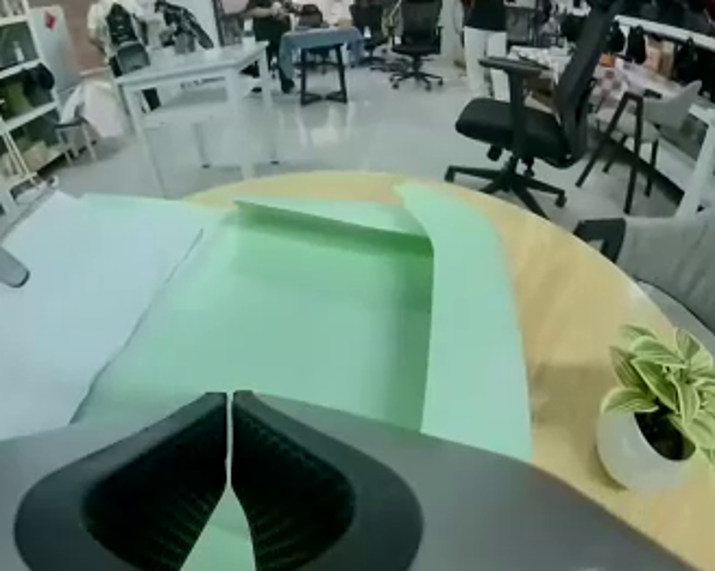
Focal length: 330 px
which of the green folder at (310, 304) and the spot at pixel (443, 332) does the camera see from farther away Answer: The green folder at (310, 304)
